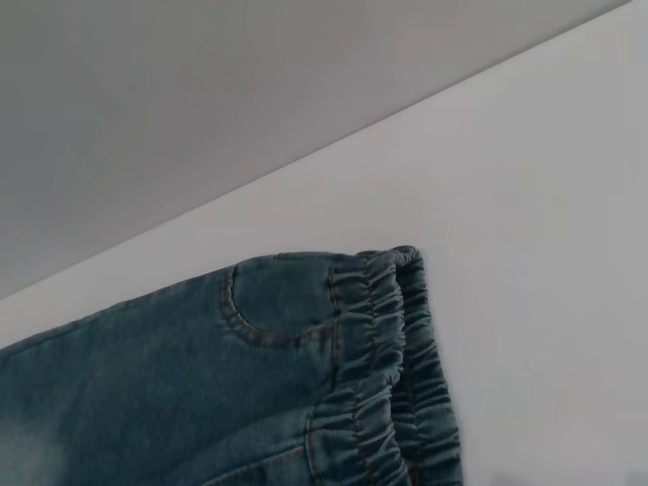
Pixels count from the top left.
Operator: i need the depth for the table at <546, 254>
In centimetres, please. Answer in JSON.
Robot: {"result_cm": 37.3}
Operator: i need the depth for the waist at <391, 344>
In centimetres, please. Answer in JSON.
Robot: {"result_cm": 36.9}
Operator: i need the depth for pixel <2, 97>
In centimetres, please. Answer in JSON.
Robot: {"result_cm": 40.5}
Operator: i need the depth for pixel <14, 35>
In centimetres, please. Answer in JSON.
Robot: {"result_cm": 36.7}
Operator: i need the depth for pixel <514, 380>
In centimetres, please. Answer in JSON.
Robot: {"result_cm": 34.0}
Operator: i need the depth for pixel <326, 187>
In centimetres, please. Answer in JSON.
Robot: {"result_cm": 50.0}
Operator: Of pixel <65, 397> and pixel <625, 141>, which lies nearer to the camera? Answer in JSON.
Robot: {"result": "pixel <625, 141>"}
